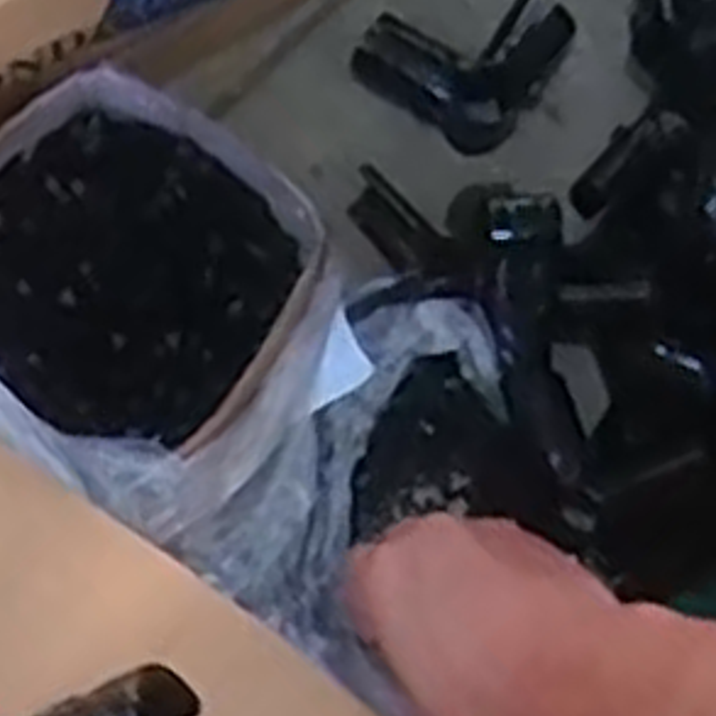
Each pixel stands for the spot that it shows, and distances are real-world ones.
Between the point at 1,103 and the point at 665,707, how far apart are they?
39.6cm

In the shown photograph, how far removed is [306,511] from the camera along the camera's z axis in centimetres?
68.1

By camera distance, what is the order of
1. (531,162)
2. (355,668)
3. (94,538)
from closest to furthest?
(94,538)
(355,668)
(531,162)

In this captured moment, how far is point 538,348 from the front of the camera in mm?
725

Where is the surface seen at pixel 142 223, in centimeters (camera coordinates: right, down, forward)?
(-9.7, -6.0, 71.8)

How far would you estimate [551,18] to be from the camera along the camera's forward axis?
810 mm

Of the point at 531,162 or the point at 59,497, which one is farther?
the point at 531,162

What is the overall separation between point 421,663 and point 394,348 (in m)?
0.181

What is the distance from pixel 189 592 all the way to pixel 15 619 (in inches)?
2.63

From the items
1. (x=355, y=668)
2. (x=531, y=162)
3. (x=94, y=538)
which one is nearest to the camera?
(x=94, y=538)

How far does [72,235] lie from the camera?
71.4cm

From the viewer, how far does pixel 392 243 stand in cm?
77.1

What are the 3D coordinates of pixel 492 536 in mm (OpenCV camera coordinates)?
(50, 68, 607)

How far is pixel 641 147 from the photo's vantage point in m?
0.788

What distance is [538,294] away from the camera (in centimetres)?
72.3

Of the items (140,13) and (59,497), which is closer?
(59,497)

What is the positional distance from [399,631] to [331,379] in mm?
143

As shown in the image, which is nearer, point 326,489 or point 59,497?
point 59,497

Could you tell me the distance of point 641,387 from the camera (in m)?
0.712

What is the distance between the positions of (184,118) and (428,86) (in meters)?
0.142

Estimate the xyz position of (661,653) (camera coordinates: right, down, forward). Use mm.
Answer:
(97, 96, 521)

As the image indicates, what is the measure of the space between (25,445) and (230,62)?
28.1 cm

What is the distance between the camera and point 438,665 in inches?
22.36
